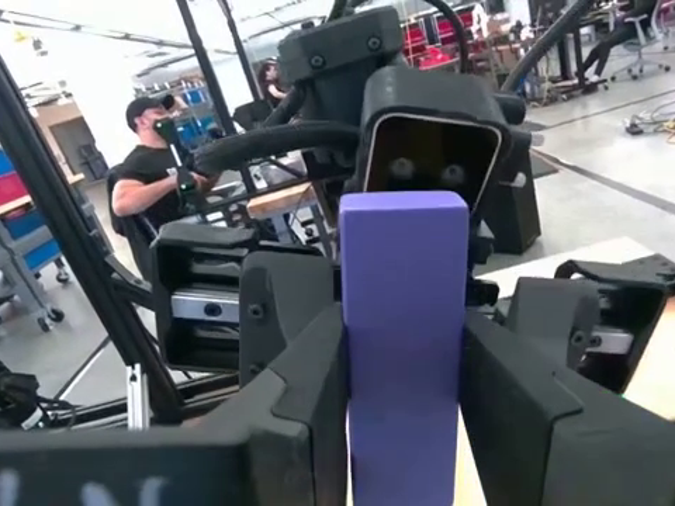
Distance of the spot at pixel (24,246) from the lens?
3.43 m
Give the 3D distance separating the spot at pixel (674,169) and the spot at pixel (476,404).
3.54 m
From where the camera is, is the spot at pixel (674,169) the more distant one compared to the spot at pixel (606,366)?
yep
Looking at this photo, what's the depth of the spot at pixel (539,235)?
2.50 m
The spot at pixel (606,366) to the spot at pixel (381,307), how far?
0.13 m
